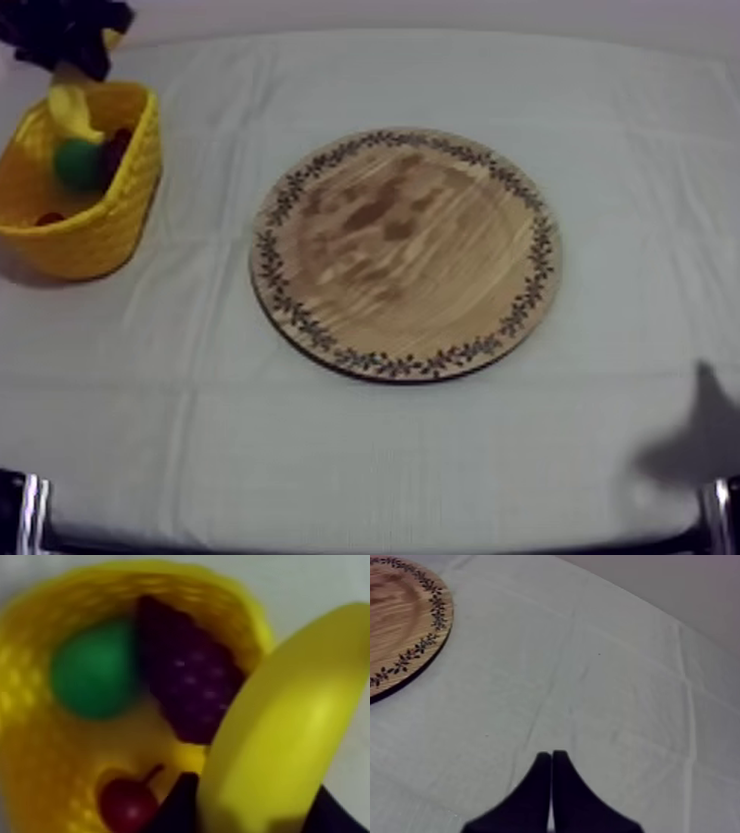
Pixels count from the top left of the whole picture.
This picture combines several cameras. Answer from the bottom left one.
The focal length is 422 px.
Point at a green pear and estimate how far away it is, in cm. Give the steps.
Position in the image: (93, 669)
Edges: (89, 629), (96, 718)
Size in the image = sqrt((96 - 89)^2 + (718 - 629)^2) = 89 px
Physical size: about 6.5 cm
Distance = focal length * physical size / size in the image = 422 * 6.5 / 89 = 30.8 cm
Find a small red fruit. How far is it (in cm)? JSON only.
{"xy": [127, 803], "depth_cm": 30.1}
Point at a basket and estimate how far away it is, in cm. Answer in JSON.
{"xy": [17, 732], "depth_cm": 25.4}
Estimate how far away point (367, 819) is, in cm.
34.3
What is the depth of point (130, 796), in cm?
30.3
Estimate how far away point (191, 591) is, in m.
0.259
